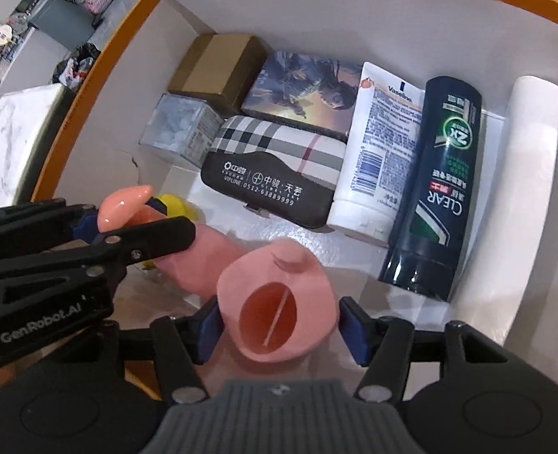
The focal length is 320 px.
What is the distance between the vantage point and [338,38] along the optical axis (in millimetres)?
185

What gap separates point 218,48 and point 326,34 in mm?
86

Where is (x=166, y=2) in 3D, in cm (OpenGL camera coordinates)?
(-8.7, 17.0, -18.5)

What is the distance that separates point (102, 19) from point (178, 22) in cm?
199.1

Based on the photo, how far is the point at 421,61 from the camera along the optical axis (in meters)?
0.171

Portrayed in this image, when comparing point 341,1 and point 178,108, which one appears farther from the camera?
point 178,108

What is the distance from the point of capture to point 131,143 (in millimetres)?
212

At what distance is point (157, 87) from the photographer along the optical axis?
0.704ft

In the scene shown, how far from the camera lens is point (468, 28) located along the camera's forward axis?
0.125 metres

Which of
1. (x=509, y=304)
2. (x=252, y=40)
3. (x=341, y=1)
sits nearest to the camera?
(x=509, y=304)

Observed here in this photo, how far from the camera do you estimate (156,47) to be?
0.198 meters

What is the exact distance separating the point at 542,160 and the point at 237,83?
0.207 meters

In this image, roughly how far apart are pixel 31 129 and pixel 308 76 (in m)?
0.567

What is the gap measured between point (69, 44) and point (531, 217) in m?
2.250

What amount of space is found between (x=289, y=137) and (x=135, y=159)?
118 millimetres

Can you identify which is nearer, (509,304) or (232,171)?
(509,304)

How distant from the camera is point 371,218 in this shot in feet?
0.558

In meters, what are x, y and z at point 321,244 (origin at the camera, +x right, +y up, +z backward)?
(0.028, -0.012, -0.209)

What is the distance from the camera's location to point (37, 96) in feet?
1.619

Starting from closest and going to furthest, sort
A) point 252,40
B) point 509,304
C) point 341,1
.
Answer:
point 509,304
point 341,1
point 252,40

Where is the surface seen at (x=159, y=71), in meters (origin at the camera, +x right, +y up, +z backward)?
(-0.092, 0.119, -0.210)

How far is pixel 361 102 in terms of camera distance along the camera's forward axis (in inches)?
7.20

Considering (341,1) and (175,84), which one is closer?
(341,1)
